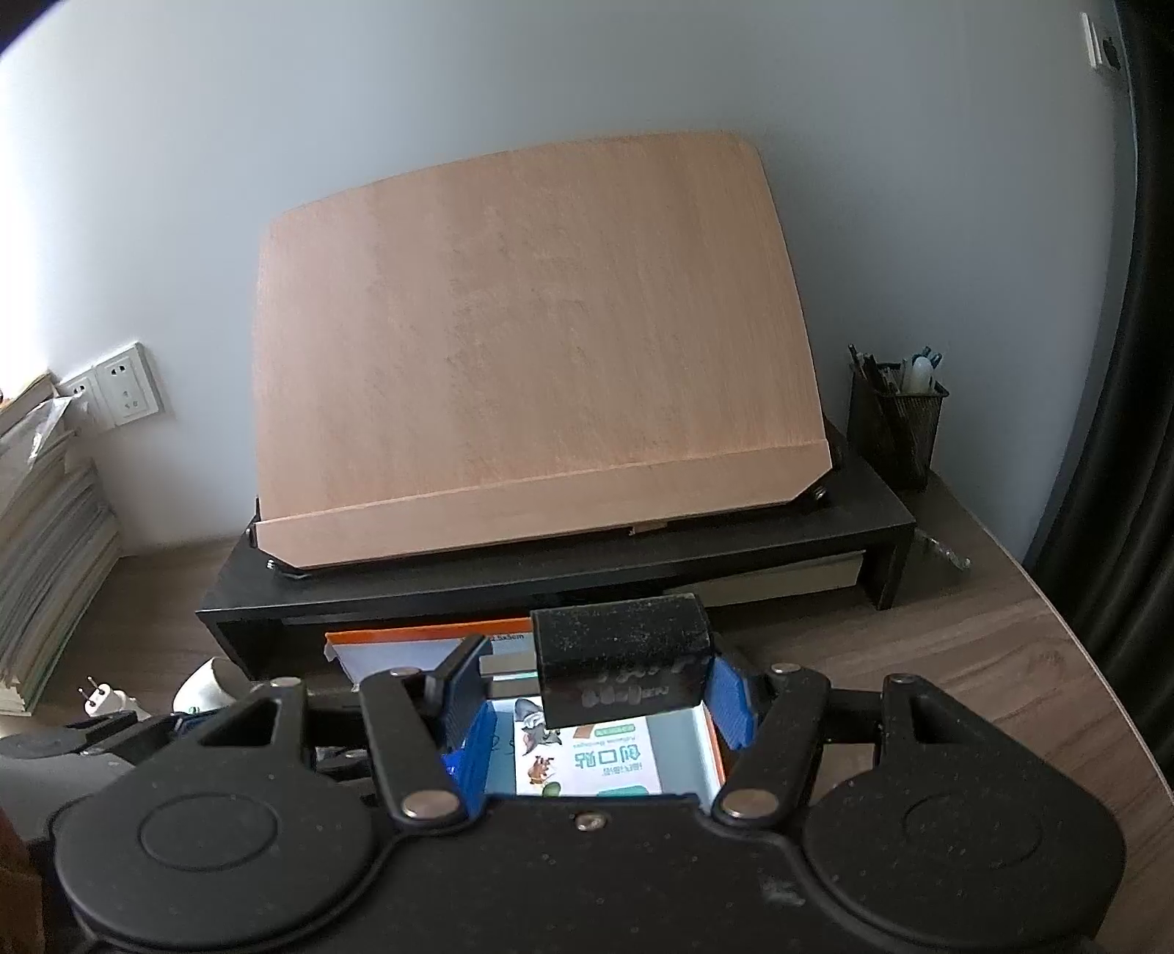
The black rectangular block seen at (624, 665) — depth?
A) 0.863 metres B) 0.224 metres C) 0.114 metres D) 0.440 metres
C)
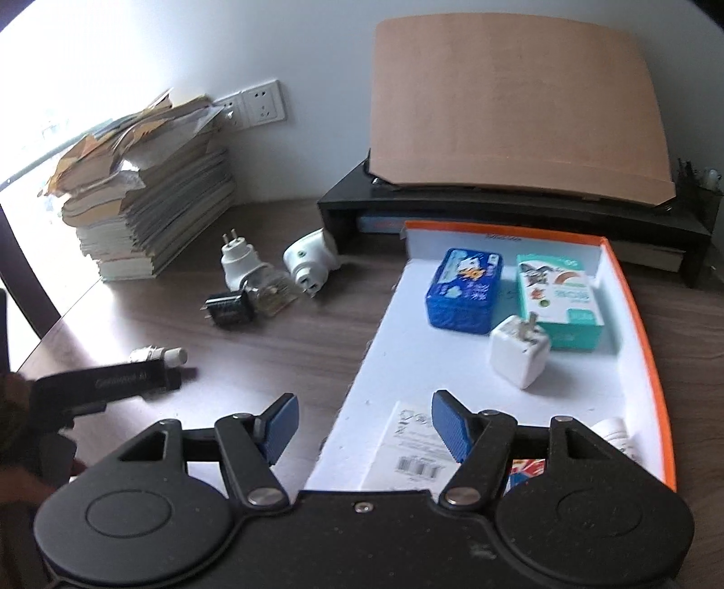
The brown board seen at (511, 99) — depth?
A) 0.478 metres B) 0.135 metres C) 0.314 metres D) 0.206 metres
C)
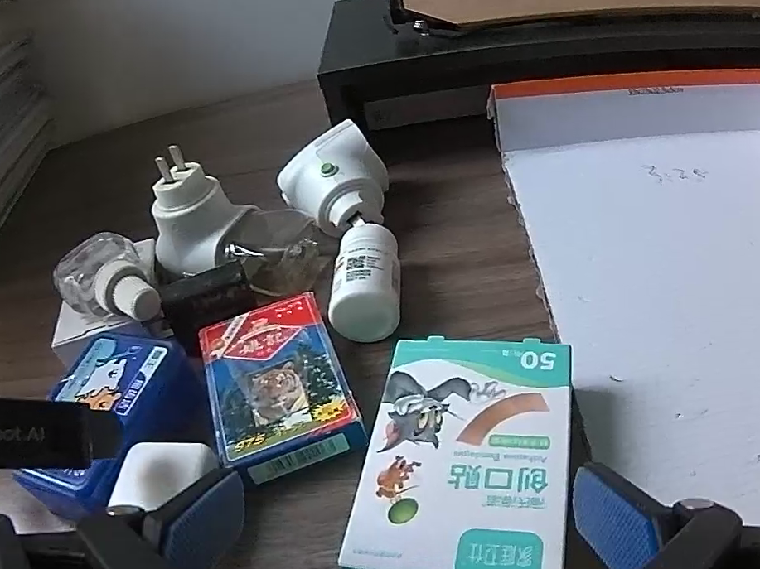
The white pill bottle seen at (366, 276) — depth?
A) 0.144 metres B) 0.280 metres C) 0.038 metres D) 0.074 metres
B)
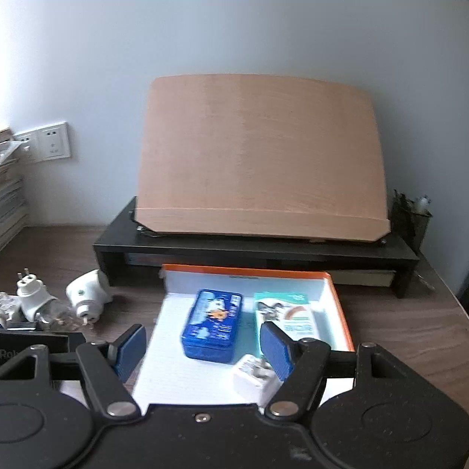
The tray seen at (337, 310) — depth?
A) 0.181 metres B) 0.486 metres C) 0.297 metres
C)
